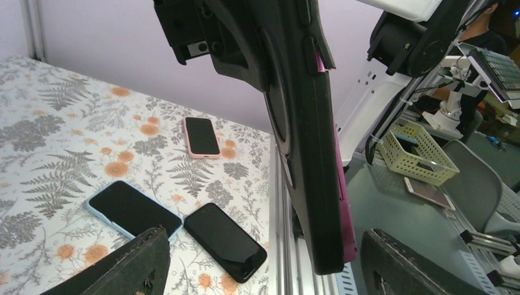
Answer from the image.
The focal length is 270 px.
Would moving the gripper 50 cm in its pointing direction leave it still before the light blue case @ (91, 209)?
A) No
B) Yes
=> A) No
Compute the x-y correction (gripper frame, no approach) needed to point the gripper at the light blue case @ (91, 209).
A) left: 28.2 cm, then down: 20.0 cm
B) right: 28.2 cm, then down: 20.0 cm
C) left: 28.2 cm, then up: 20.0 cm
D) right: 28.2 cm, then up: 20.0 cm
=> A) left: 28.2 cm, then down: 20.0 cm
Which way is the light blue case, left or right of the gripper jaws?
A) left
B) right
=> A) left
